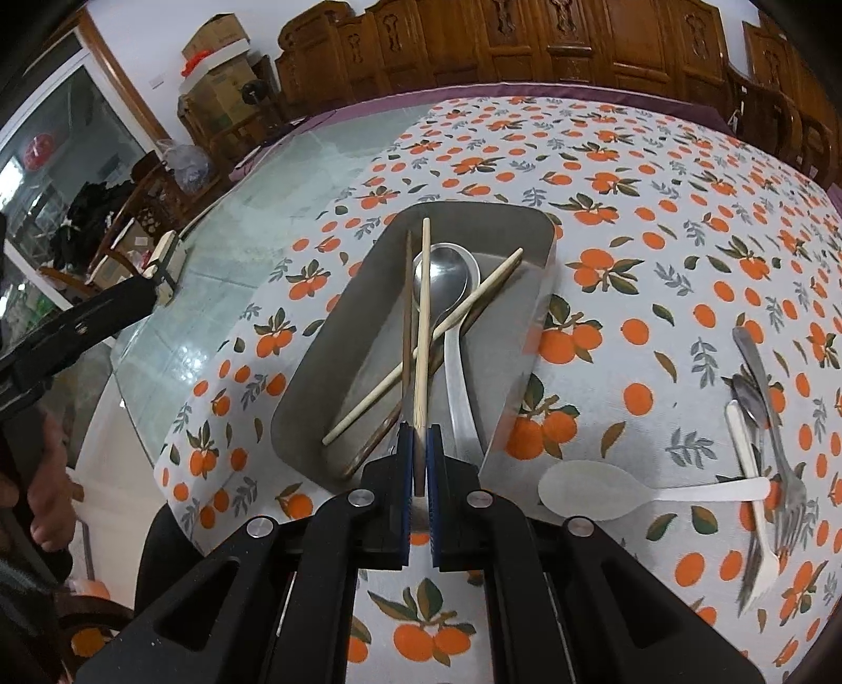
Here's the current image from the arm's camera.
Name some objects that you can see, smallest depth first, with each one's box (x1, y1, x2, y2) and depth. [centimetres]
- white plastic spoon: [538, 460, 770, 521]; 14.7 cm
- metal spoon: [442, 243, 484, 468]; 16.7 cm
- metal spoon: [413, 244, 470, 328]; 22.4 cm
- gray metal tray: [271, 202, 555, 492]; 23.1 cm
- clear plastic bag: [158, 139, 215, 195]; 122.6 cm

